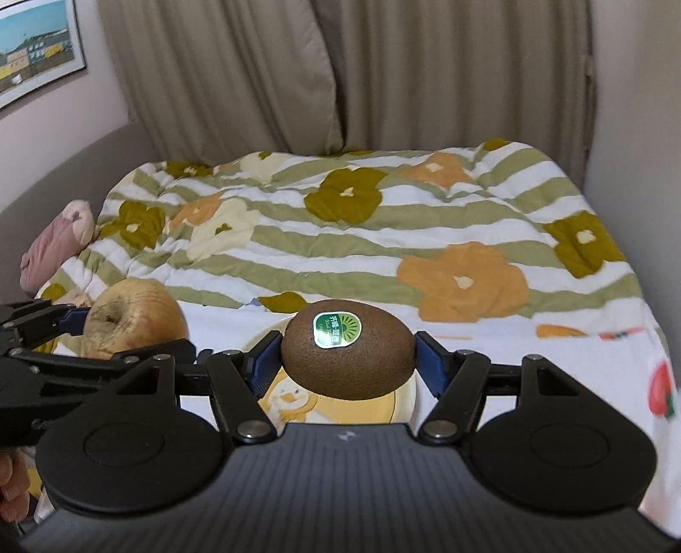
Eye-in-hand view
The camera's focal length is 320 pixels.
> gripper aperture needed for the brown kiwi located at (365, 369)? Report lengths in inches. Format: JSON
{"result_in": 2}
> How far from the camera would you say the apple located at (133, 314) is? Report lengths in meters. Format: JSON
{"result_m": 0.14}
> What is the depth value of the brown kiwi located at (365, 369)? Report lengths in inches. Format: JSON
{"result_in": 5}
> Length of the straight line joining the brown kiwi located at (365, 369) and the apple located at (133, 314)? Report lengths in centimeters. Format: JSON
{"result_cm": 13}
